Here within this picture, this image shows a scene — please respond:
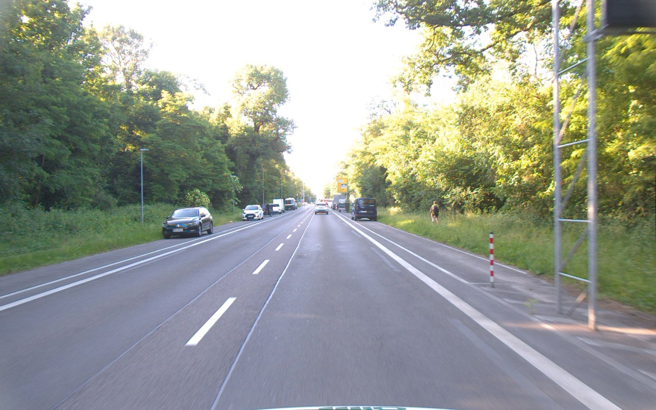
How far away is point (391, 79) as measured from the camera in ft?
93.4

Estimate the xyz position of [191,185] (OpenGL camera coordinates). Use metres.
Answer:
(-15.25, 1.67, -59.31)

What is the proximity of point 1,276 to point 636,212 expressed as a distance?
75.6 ft

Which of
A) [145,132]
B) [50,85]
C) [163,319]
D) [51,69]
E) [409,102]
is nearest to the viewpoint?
[163,319]

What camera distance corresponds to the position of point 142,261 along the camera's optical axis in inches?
615

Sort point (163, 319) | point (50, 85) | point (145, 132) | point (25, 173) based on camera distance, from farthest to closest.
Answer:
point (145, 132), point (50, 85), point (25, 173), point (163, 319)

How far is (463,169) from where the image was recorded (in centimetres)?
3917

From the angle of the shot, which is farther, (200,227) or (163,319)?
(200,227)

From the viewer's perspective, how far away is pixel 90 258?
17.9 metres

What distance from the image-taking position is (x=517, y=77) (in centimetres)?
2994

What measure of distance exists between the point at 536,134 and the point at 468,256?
41.1ft

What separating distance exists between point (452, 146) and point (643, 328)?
3238 cm

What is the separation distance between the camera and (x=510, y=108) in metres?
32.8

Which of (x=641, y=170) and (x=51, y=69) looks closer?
(x=641, y=170)

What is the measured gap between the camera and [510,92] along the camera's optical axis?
2992 centimetres

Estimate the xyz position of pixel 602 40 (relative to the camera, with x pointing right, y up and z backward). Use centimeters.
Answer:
(339, 194, -696)

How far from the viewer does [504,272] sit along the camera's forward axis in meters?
12.6

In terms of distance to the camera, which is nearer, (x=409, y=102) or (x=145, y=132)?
(x=145, y=132)

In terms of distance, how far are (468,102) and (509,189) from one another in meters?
6.96

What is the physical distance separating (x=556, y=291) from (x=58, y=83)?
99.4ft

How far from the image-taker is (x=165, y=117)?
51.5m

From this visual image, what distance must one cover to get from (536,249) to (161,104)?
4389 cm

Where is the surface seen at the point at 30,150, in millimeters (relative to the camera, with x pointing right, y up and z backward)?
(-14175, 2293, -25792)
